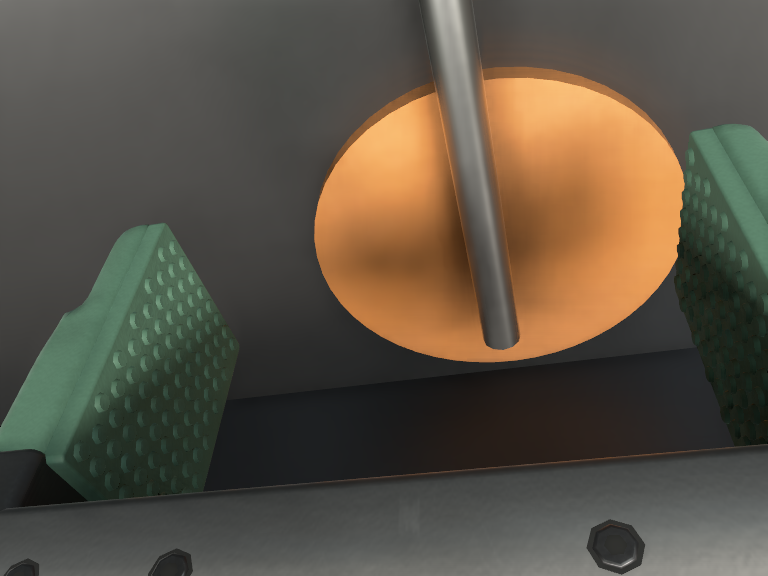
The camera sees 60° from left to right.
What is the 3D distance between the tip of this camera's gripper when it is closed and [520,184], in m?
0.042

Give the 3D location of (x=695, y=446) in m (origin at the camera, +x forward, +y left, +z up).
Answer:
(0.184, -0.087, -0.044)

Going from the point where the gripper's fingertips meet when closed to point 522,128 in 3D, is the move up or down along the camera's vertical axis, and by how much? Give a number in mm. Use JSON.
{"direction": "up", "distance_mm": 29}

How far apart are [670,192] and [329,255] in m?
0.087

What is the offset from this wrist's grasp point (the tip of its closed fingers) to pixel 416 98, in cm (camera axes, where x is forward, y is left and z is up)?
(1.5, 0.1, 3.5)

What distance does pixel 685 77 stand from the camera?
145 mm

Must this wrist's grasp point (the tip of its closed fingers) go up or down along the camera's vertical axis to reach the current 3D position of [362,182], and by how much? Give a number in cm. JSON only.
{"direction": "up", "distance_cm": 1.9}

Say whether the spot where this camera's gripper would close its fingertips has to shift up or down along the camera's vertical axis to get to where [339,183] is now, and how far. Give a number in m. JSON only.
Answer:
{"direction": "up", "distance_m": 0.019}

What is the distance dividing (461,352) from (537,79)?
0.091m

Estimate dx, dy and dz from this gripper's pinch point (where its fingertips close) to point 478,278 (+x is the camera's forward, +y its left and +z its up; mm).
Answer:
(32, -15, -4)

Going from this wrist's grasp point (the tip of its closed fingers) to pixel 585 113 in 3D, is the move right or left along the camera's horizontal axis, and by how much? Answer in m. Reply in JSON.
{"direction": "right", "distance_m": 0.036}

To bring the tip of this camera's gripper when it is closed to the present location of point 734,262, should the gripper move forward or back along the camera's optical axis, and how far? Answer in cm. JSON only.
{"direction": "back", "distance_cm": 3.5}

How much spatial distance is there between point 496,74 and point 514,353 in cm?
9.1

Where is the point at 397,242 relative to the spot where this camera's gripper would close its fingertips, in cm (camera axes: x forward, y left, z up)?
(4.3, 0.5, 0.5)

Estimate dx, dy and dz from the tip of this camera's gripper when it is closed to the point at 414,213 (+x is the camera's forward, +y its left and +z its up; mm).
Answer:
(36, 1, 12)

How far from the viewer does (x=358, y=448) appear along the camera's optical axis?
0.210 metres

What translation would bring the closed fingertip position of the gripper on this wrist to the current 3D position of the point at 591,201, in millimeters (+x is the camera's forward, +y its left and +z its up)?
(31, -42, 15)

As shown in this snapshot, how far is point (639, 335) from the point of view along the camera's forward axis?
0.204m

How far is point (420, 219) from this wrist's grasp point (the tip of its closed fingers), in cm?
3.9

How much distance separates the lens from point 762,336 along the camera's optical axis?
0.088m
